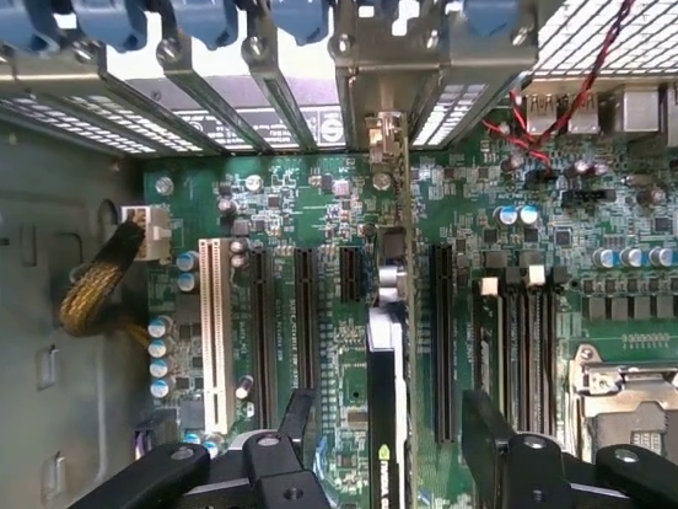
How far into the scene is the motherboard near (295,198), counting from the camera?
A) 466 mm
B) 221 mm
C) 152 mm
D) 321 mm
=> B
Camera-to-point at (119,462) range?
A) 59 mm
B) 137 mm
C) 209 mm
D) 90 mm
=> C
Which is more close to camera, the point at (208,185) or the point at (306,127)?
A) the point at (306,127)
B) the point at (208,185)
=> A
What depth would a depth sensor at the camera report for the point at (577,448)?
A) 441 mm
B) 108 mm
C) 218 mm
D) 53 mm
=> C
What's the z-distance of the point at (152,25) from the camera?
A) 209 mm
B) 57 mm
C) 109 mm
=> C
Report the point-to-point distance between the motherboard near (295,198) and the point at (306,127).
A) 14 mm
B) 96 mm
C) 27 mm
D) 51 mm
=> D
